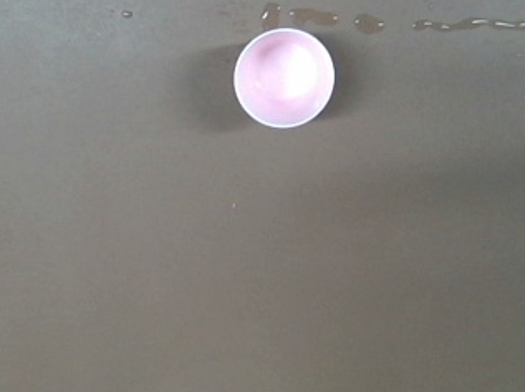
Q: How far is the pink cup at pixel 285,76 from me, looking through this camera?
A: ~56.5cm
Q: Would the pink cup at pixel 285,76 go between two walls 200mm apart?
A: yep
